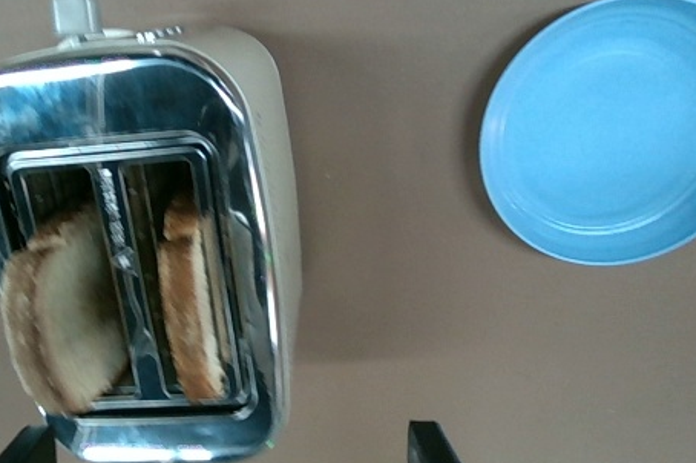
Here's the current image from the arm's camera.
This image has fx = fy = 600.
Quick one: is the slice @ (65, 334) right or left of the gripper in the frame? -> left
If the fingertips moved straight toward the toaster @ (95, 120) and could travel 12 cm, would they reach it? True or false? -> false
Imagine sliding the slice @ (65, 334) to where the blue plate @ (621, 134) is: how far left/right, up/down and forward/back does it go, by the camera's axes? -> right by 36.3 cm / up by 11.9 cm / forward by 13.9 cm
